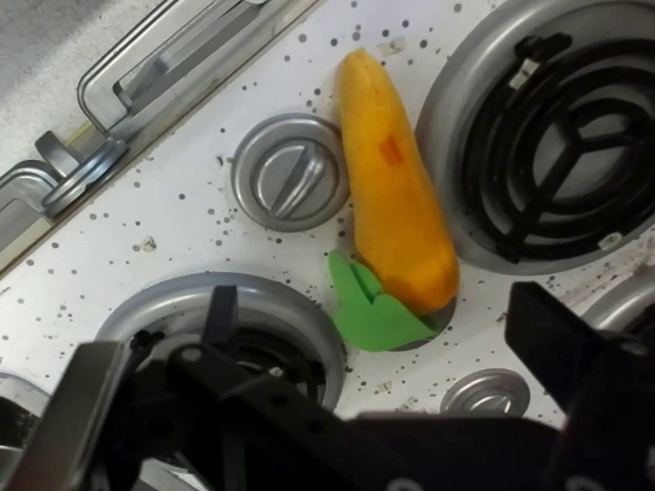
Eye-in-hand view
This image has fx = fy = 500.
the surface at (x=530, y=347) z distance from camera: 14.4 cm
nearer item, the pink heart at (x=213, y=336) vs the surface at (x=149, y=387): not visible
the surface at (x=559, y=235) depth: 23.7 cm
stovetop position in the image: (x=275, y=251)
